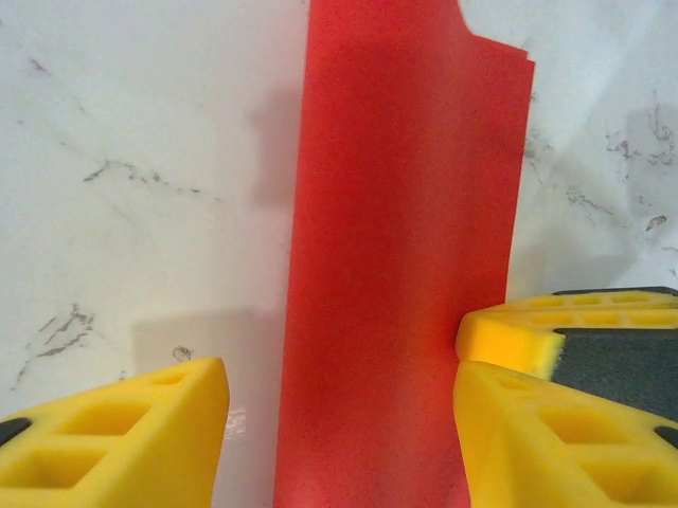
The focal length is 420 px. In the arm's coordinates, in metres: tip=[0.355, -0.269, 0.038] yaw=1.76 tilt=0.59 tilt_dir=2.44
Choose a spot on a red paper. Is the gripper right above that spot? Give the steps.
Red paper: pixel (417, 103)
Going straight down, the gripper lands at: (301, 344)
Gap right in the image ~ 0.036 m
Gap up in the image ~ 0.069 m
Image right, in the arm's axes = (cos(yaw), sin(yaw)) = (cos(1.76), sin(1.76)) = (-0.188, 0.982)
Image up, in the arm's axes = (-sin(yaw), cos(yaw)) = (-0.982, -0.188)
Move = gap right * image right + gap up * image up = 0.036 * (-0.188, 0.982) + 0.069 * (-0.982, -0.188) = (-0.075, 0.022) m
Target = tip + move = (0.355, -0.269) + (-0.075, 0.022) = (0.280, -0.247) m
Distance to move = sqrt((-0.075)**2 + 0.022**2) = 0.078 m
Lined up (within 0.02 m)? 0.078 >= 0.02, so no
